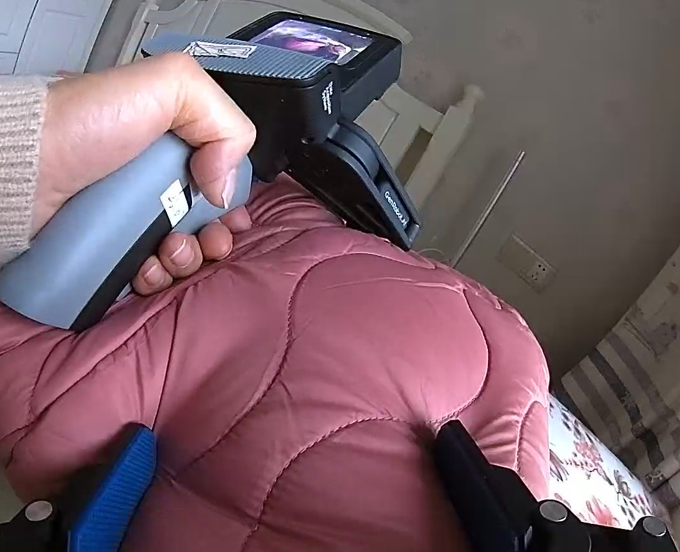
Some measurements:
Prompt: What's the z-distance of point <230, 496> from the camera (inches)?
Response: ~3.7 in.

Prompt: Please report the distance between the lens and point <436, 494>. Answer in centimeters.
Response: ~9.5 cm.

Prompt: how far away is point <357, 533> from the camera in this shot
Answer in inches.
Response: ~3.4 in.

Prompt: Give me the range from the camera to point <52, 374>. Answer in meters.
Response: ~0.093 m.

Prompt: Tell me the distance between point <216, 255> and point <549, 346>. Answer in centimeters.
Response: ~118.9 cm.

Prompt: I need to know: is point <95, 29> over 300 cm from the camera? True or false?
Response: False.

